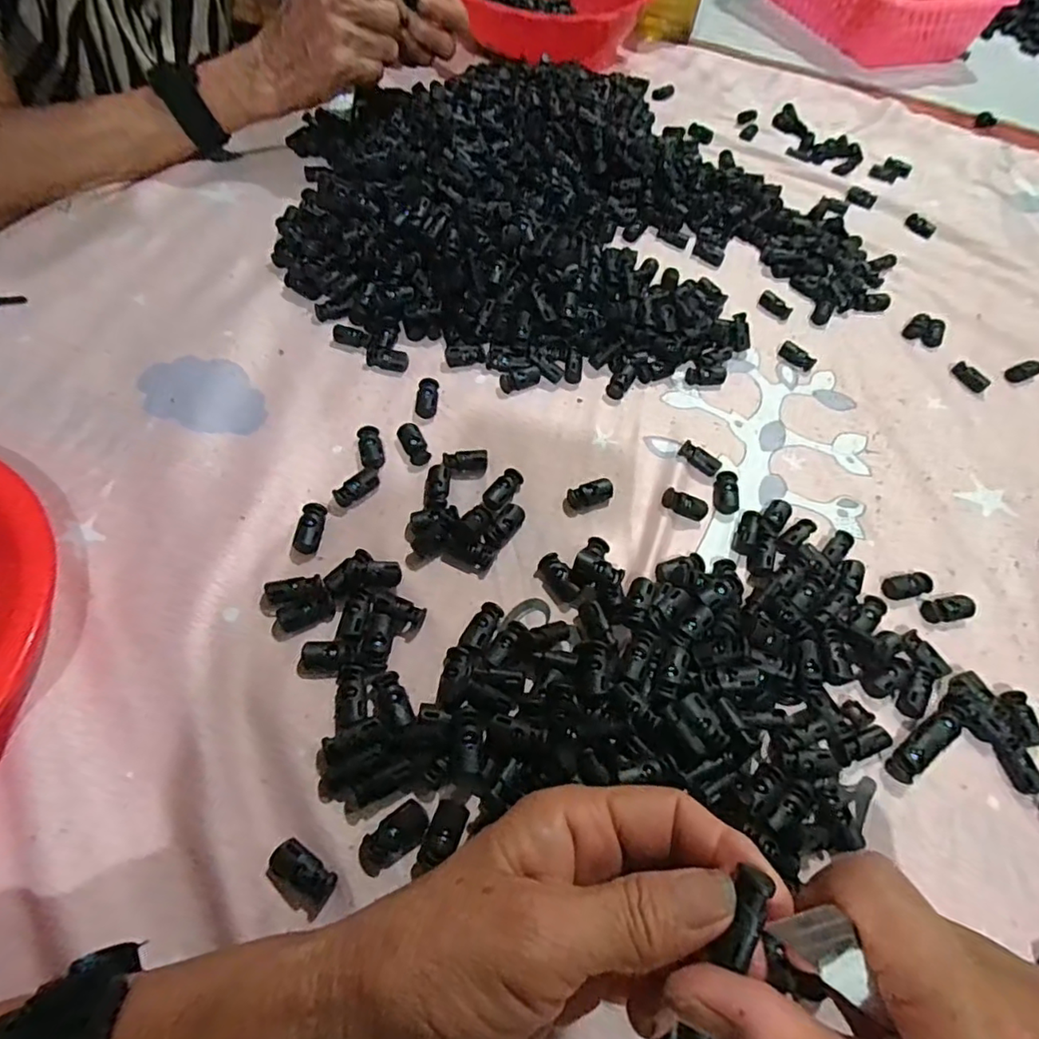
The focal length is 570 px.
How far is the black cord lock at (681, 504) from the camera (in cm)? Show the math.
Edges: (662, 496), (707, 514)
Real size: about 3.0 cm
Size in the image = sqrt((707 - 662)^2 + (514 - 496)^2) = 48 px
Depth = focal length * real size / size in the image = 570 * 3.0 / 48 = 35.6 cm
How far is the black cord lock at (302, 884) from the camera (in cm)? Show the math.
Edges: (271, 852), (328, 901)
Real size: about 3.0 cm
Size in the image = sqrt((328 - 271)^2 + (901 - 852)^2) = 75 px
Depth = focal length * real size / size in the image = 570 * 3.0 / 75 = 22.8 cm
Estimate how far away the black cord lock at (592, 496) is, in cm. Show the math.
Edges: (565, 501), (613, 487)
Real size: about 3.0 cm
Size in the image = sqrt((613 - 565)^2 + (501 - 487)^2) = 50 px
Depth = focal length * real size / size in the image = 570 * 3.0 / 50 = 34.2 cm
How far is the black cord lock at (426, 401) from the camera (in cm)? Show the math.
Edges: (430, 378), (423, 420)
Real size: about 2.8 cm
Size in the image = sqrt((430 - 423)^2 + (420 - 378)^2) = 43 px
Depth = focal length * real size / size in the image = 570 * 2.8 / 43 = 37.1 cm
